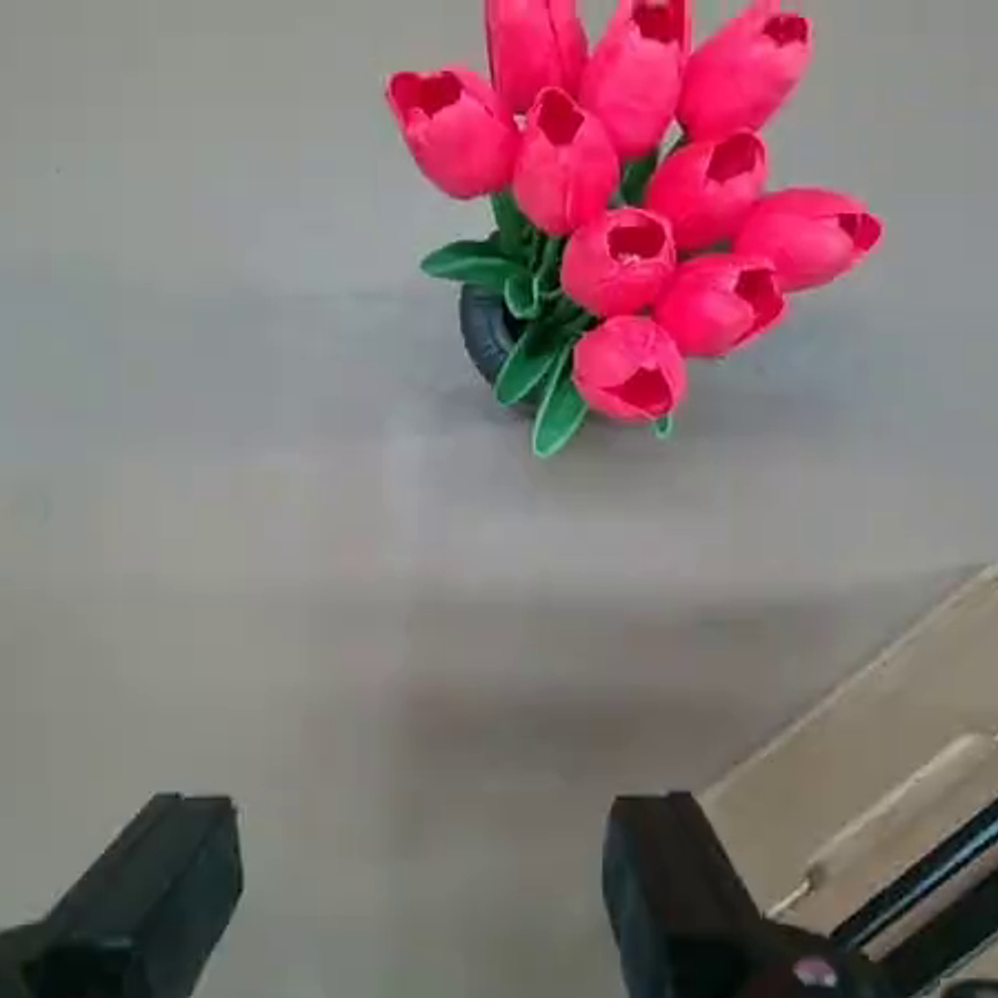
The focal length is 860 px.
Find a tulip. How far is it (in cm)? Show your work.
Pixel: (461, 134)
Edge pixels: (410, 150), (499, 106)
Size in pixels = √((499 − 410)² + (150 − 106)²) = 99 px
True size ≈ 3.0 cm
Distance from the camera = focal length × true size / size in pixels = 860 × 3.0 / 99 = 26.1 cm
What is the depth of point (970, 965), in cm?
35.2
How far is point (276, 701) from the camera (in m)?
0.630
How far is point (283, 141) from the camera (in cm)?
58.0
